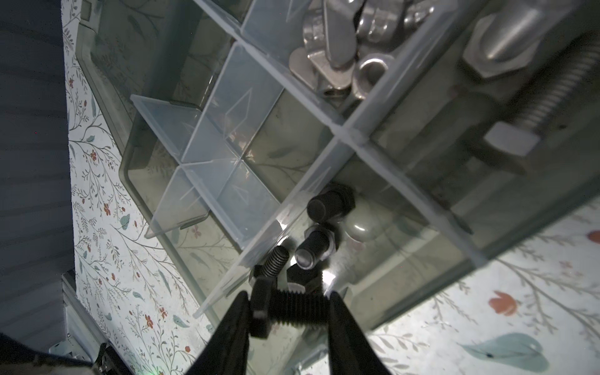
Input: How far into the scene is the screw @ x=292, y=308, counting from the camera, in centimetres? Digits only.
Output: 9.1
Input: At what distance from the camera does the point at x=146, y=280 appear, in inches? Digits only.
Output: 11.2
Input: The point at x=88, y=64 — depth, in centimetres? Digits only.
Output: 26.2
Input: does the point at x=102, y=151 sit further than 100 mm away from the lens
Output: yes
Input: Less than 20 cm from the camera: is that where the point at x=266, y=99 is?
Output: yes
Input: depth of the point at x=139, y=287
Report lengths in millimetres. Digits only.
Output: 297
